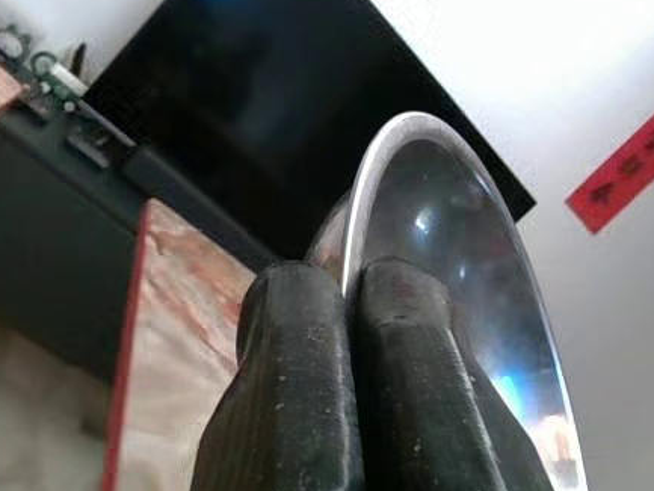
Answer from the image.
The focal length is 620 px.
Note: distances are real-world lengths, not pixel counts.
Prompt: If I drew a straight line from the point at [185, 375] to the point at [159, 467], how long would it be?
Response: about 115mm

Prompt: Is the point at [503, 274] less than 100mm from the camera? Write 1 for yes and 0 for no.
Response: 0

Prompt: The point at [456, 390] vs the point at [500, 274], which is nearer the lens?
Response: the point at [456, 390]

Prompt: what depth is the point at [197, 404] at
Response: about 451mm

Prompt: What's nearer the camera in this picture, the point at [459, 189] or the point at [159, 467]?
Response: the point at [459, 189]

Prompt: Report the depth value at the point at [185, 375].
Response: about 470mm

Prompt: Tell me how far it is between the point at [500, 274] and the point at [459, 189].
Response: about 43mm

